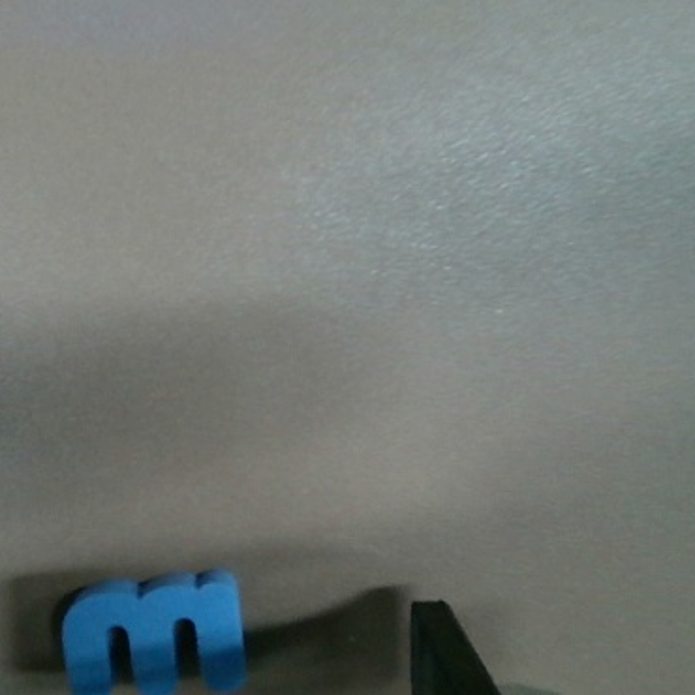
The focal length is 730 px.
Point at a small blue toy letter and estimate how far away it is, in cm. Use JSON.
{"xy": [149, 609], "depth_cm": 15.0}
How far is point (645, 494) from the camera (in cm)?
15.6
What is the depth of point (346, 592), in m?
0.16
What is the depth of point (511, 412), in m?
0.15
